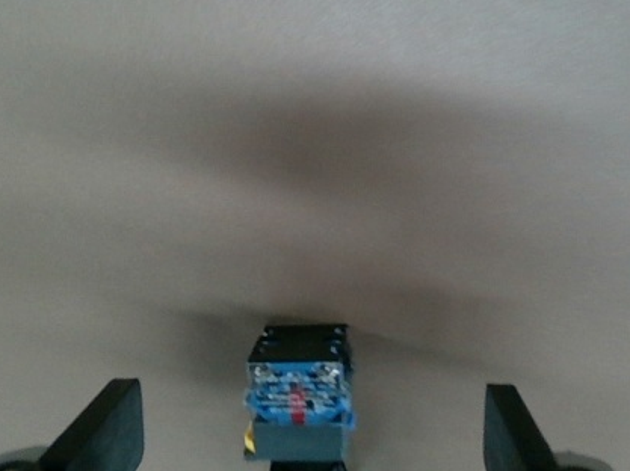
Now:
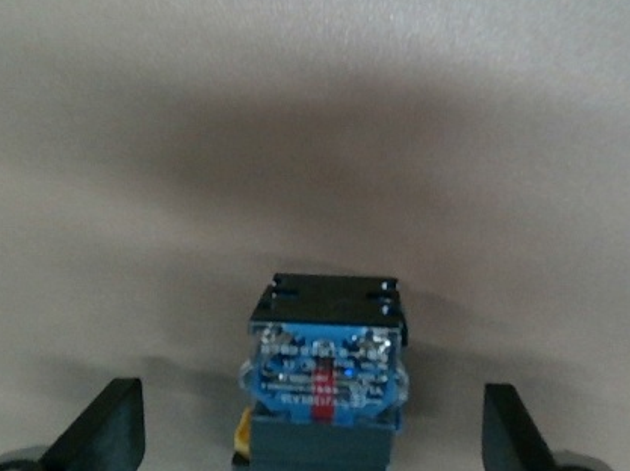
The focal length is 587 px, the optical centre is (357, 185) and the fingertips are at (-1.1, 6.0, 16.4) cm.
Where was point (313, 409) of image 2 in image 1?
[292, 416]
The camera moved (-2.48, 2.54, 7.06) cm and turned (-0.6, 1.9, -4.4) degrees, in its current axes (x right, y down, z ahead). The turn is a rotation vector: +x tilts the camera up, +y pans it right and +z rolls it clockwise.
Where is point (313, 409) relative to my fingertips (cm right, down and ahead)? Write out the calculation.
Match in image 1: (292, 416)
Lens distortion: small
Without the rotation = (292, 416) rotated by (0.6, -1.9, 4.4) degrees = (255, 404)
Shift in x = 255 - 313 = -58 px
Pixels from centre = 255 - 357 = -102 px
Depth = (focal length * move right - pixels from centre * move ahead) / shift = (587 * (-2.48) - (-102) * 7.06) / (-58) = (-1455.76 - (-720.12)) / (-58) = -735.64 / (-58) = 12.7 cm
Right of the camera = (x - centre x) * depth / focal length = (313 - 357) * 12.7 / 587 = -1.0 cm
Down from the camera = (y - centre y) * depth / focal length = (409 - 185) * 12.7 / 587 = 4.8 cm
Offset = (right, down, depth) - fingertips = (-1.0, 4.8, 12.7) - (-1.1, 6.0, 16.4) = (0.1, -1.2, -3.7) cm
Between the fingers? maybe
